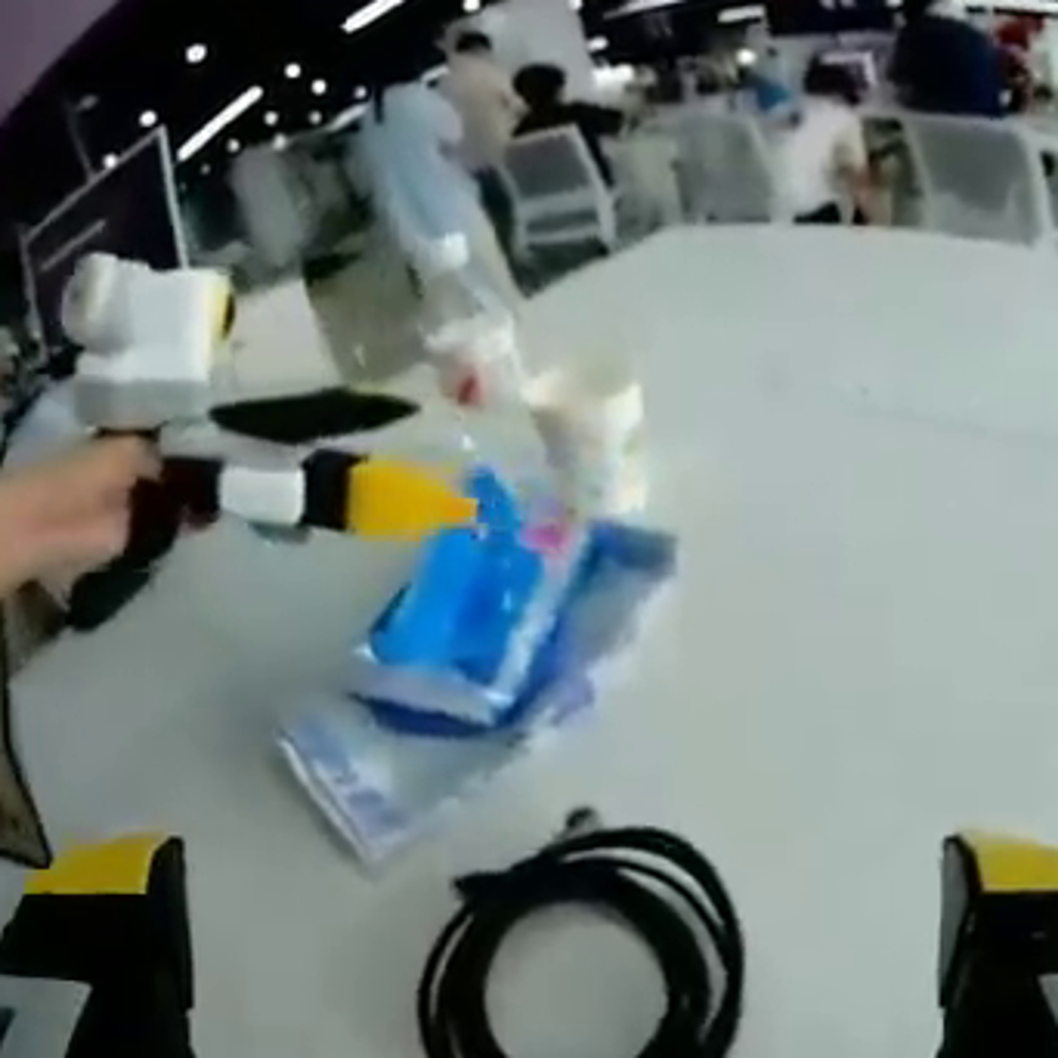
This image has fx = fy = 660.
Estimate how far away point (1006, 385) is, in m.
0.41
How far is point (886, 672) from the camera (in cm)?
25.8
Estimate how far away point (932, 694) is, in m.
0.24
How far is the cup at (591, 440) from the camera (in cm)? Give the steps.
Actual size ≈ 5.5 cm
Opposite edges: (545, 444), (641, 437)
Size in the image = √((641 - 545)² + (444 - 437)²) = 96 px
Distance from the camera = focal length × actual size / size in the image = 660 × 5.5 / 96 = 37.8 cm
